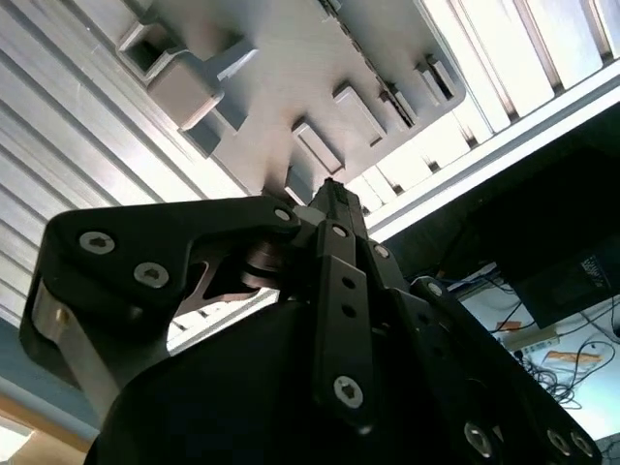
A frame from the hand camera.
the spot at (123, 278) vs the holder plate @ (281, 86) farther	The holder plate @ (281, 86).
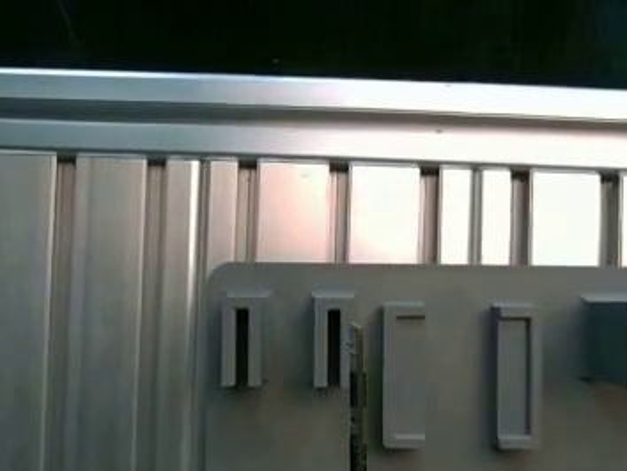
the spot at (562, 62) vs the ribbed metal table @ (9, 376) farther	The spot at (562, 62).
